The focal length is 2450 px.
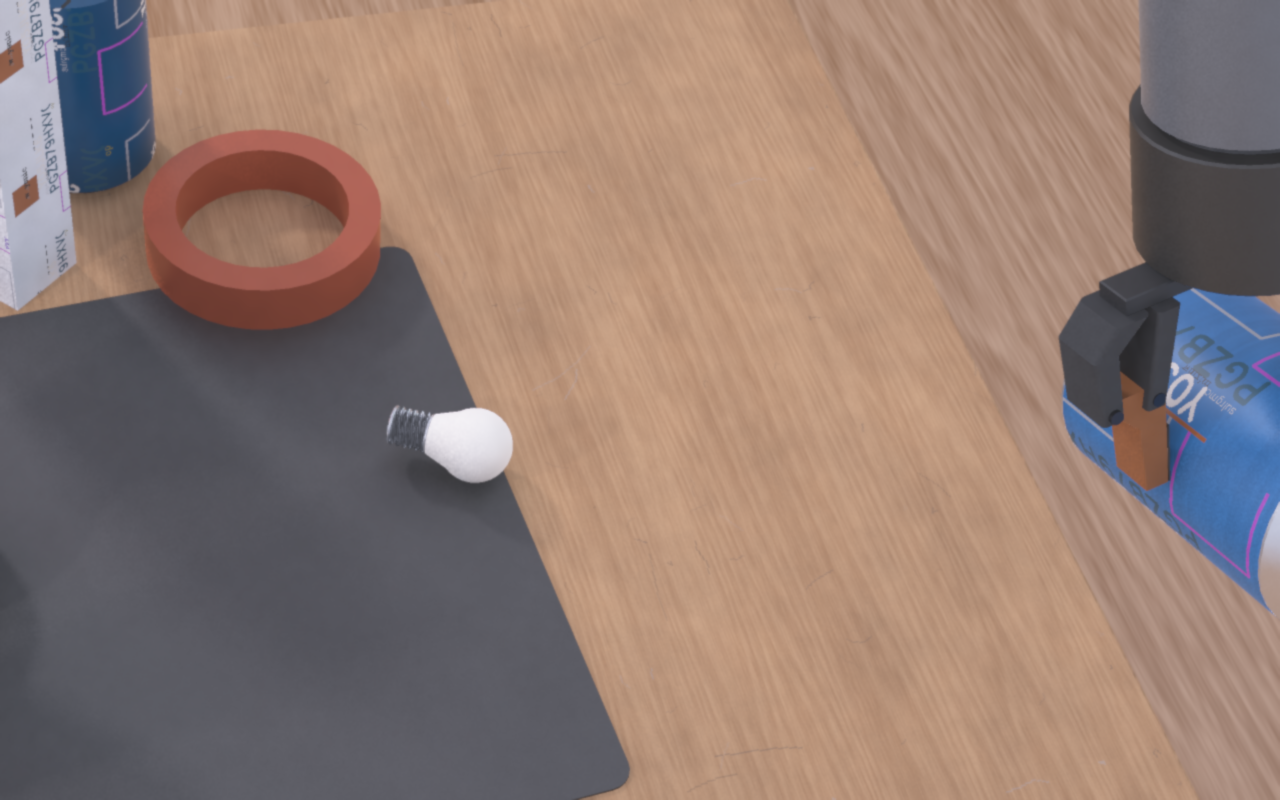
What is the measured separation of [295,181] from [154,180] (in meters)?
0.07

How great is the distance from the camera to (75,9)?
1030 mm

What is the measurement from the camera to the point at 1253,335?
0.75 m

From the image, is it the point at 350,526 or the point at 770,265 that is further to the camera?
the point at 770,265

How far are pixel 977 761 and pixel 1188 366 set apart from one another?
249 mm

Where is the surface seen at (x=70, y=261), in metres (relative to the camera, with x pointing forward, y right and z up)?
(1.077, -0.251, 0.061)

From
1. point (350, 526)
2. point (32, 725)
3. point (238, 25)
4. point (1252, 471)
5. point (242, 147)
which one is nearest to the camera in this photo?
point (1252, 471)

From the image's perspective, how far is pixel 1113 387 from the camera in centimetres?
71.2

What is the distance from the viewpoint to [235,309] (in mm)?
1055

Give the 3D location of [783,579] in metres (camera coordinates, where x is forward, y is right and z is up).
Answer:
(0.997, 0.058, -0.073)

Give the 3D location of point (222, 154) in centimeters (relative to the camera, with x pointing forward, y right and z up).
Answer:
(110.2, -18.8, 11.1)

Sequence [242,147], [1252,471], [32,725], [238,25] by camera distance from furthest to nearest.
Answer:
[238,25]
[242,147]
[32,725]
[1252,471]

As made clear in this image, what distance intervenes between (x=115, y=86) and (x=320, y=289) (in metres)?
0.13

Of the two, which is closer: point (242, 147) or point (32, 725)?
point (32, 725)

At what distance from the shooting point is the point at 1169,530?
83.08 inches

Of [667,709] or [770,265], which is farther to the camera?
[770,265]

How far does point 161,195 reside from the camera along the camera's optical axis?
1080 mm

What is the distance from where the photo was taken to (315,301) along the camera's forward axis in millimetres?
1062

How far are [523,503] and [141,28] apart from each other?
271mm

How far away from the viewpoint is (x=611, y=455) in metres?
1.03

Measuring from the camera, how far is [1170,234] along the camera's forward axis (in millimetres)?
697

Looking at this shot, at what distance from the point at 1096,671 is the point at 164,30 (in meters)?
1.67

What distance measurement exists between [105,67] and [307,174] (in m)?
0.10
